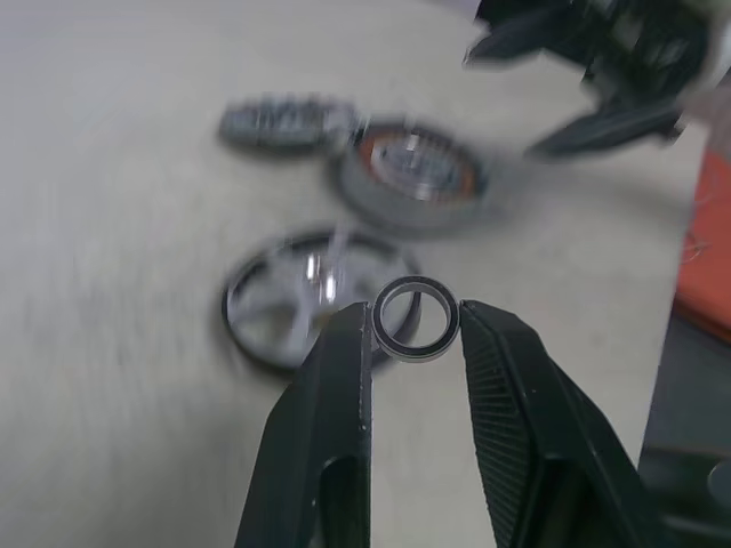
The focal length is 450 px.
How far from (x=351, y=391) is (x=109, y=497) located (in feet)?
0.39

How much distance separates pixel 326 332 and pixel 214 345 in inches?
4.63

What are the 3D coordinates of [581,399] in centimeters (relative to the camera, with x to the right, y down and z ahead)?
(3.2, 1.8, 6.6)

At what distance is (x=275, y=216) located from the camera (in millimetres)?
247

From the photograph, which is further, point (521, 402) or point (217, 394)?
point (217, 394)

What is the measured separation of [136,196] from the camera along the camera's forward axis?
9.20 inches

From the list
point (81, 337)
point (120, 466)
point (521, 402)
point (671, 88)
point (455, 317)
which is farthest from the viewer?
point (671, 88)

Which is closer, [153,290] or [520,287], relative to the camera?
[153,290]

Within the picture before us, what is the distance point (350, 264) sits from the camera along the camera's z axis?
20.4cm

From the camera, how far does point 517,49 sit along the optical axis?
10.13 inches

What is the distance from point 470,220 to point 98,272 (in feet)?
0.67

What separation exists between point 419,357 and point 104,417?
0.12 meters

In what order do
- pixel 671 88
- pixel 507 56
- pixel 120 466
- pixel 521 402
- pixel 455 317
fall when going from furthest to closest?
pixel 507 56 → pixel 671 88 → pixel 120 466 → pixel 455 317 → pixel 521 402

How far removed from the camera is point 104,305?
0.18m

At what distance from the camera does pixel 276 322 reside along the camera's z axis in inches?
7.18

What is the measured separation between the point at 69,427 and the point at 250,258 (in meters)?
0.10

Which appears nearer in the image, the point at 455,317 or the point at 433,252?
the point at 455,317

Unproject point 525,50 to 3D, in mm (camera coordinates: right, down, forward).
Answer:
(93, -131, 258)

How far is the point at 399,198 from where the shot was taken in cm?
24.5

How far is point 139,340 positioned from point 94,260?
50 millimetres

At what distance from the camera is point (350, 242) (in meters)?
0.21

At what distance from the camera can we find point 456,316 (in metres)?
0.10

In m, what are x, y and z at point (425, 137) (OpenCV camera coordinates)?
(0.040, -0.092, 0.298)
